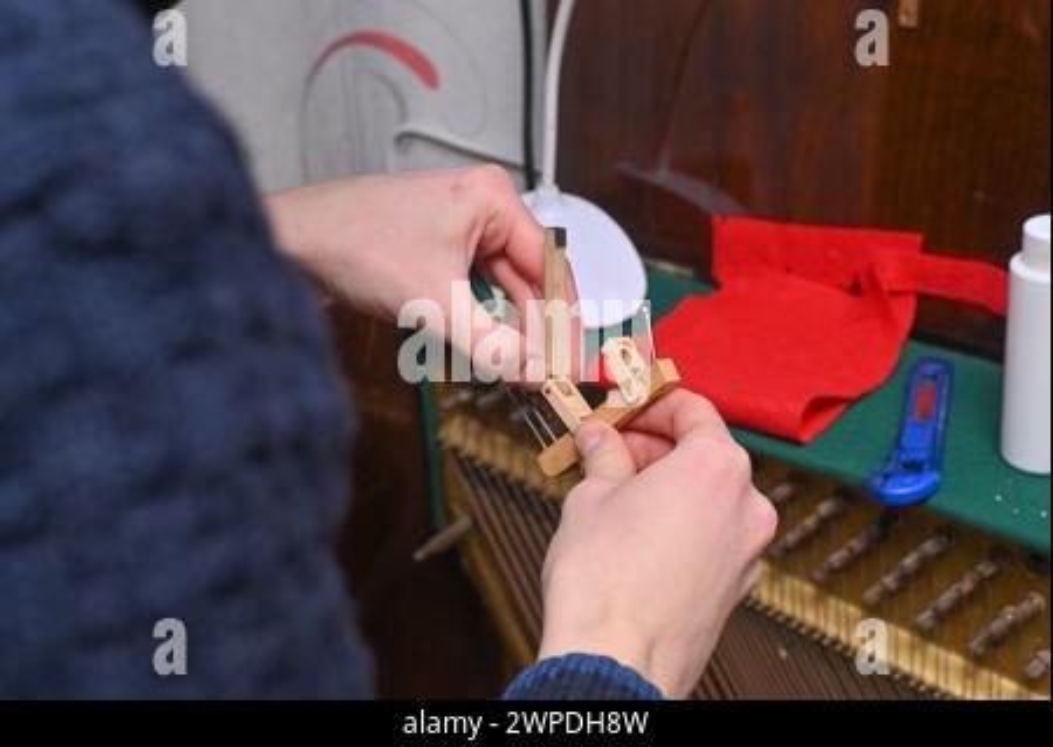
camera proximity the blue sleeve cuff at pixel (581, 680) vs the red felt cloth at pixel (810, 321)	the blue sleeve cuff
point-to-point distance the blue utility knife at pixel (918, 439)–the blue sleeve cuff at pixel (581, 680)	0.63 metres
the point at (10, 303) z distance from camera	0.81 metres
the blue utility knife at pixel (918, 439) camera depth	1.58 metres
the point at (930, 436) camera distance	1.59 metres
